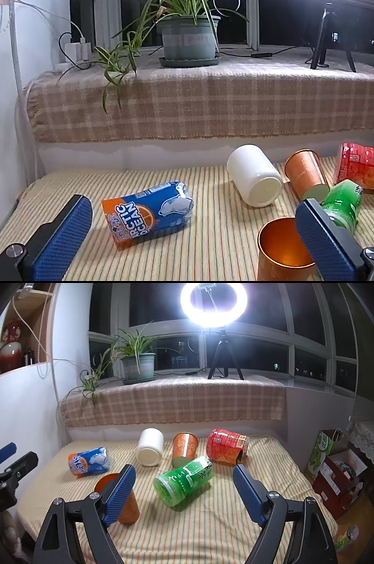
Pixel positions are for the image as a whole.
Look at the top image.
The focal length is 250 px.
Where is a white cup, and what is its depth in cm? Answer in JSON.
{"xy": [255, 180], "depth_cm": 35.7}
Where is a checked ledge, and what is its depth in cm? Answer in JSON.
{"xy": [215, 103], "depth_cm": 47.8}
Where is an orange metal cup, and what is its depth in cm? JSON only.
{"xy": [280, 267], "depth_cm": 18.5}
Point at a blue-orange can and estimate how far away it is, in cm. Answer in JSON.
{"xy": [150, 214], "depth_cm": 31.2}
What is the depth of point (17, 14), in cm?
41.0
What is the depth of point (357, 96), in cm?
47.2
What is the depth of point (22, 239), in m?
0.299
